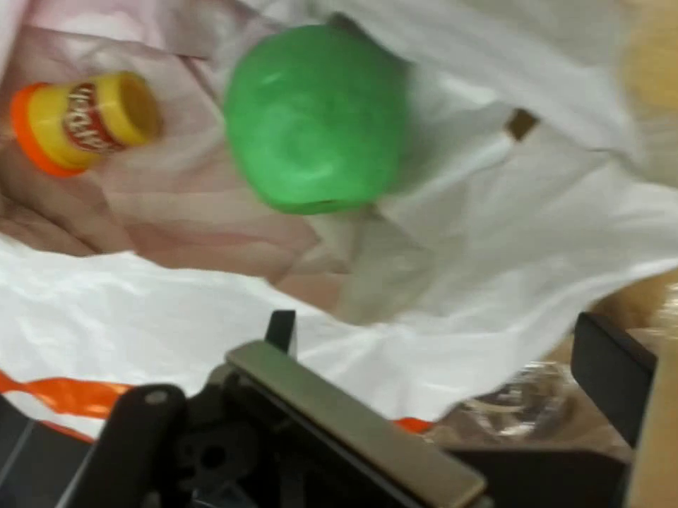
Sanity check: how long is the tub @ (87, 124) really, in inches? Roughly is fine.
3 in
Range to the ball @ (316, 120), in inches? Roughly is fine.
8 in
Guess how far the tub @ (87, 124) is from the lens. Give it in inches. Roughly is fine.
10 in
